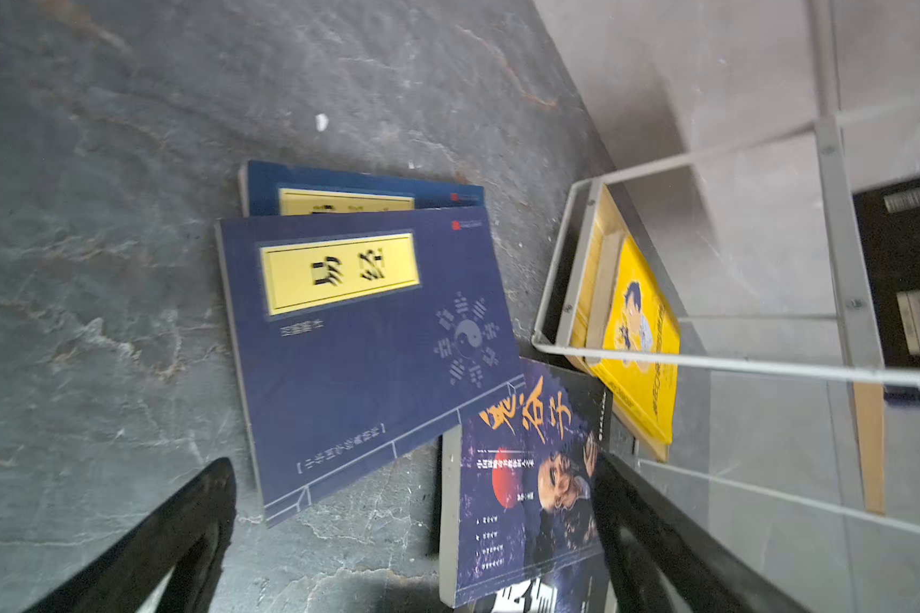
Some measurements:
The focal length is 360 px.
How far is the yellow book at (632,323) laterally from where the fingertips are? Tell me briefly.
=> About 9.1 in to the right.
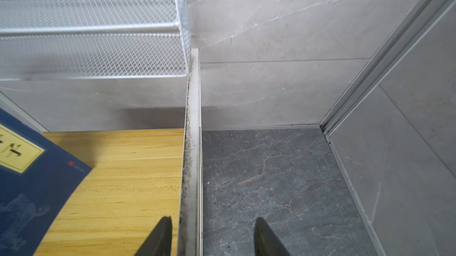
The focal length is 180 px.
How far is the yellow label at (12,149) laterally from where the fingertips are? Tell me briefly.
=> About 8.5 in to the left.
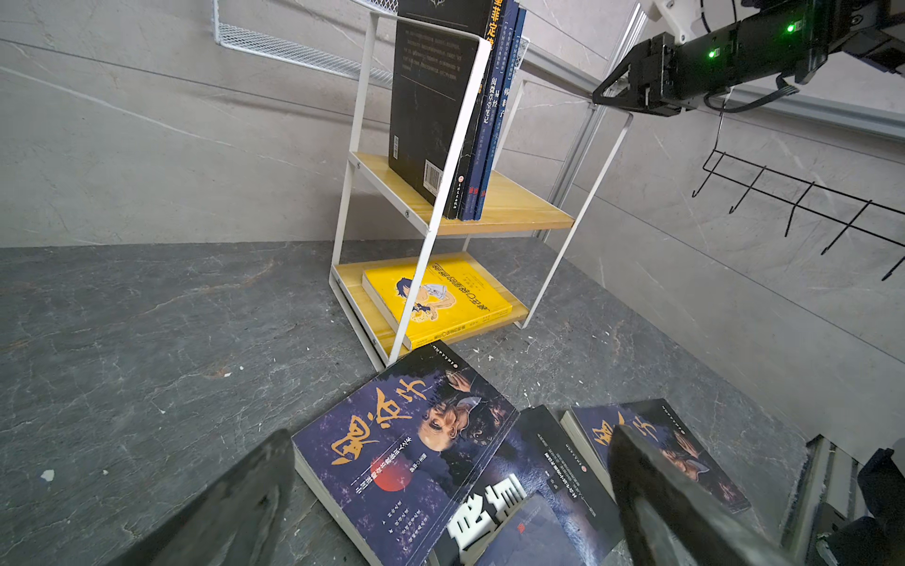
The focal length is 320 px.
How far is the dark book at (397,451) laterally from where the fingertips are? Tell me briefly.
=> About 2.1 in to the left.
